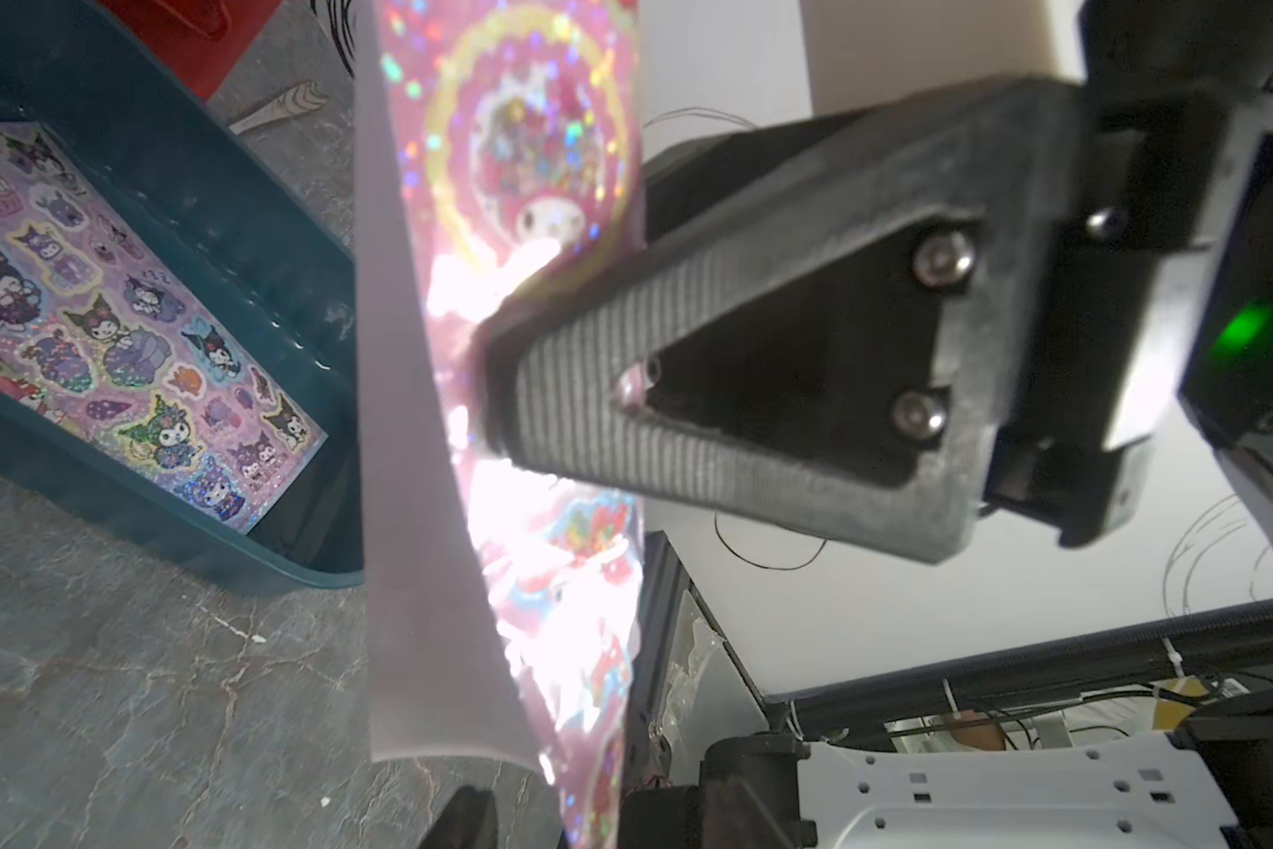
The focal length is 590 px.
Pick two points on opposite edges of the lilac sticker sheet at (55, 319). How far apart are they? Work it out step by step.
Physical size ≈ 8.4 cm
Edges: (7, 374), (131, 233)
Apparent size = √((131 - 7)² + (374 - 233)²) = 188 px
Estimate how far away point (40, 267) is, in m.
0.238
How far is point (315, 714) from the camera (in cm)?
28.4
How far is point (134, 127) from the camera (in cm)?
27.1
